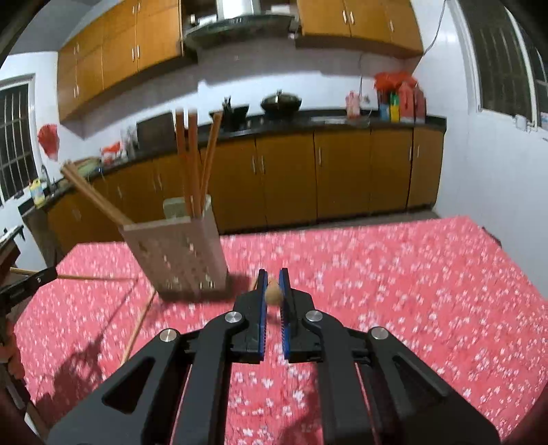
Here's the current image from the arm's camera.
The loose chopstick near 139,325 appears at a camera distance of ten inches.
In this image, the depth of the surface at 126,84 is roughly fifty-one inches.
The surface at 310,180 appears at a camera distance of fifty-seven inches.
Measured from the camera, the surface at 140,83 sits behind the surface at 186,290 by forty-five inches.
